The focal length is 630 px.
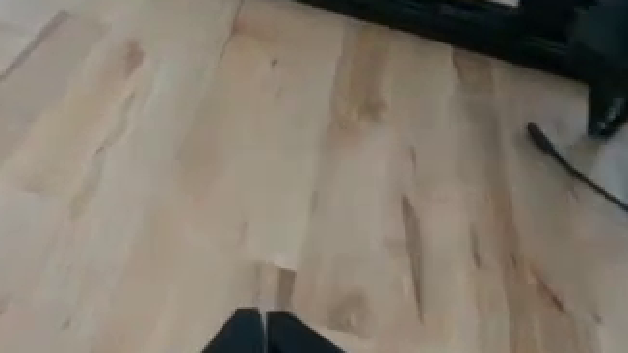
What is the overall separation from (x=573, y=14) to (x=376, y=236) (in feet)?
0.676

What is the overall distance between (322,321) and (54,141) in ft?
0.627

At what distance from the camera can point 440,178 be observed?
1.449 feet

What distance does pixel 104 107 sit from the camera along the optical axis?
400 mm

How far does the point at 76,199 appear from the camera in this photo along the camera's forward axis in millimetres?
332

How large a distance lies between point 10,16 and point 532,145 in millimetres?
404

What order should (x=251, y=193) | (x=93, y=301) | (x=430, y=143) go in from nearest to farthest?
(x=93, y=301) < (x=251, y=193) < (x=430, y=143)

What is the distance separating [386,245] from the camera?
1.235 feet

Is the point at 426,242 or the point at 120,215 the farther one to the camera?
the point at 426,242

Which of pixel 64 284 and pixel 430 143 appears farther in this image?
pixel 430 143

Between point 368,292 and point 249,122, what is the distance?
0.493ft

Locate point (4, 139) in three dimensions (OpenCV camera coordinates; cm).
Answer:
(-18.3, -2.3, 35.0)

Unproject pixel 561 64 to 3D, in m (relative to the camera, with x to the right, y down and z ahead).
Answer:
(0.213, -0.096, 0.601)

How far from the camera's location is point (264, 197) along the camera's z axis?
0.377m

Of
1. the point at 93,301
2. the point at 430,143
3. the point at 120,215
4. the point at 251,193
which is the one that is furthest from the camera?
the point at 430,143

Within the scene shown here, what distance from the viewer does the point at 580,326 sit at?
1.220 ft

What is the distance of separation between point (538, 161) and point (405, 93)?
10.9 cm

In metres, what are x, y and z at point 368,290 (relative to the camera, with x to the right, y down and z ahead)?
(0.029, 0.062, 0.346)

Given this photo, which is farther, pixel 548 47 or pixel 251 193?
pixel 548 47

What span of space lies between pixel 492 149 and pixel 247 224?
216 millimetres

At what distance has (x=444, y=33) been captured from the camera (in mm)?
592

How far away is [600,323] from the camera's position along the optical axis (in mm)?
379

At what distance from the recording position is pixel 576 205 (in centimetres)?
46.2
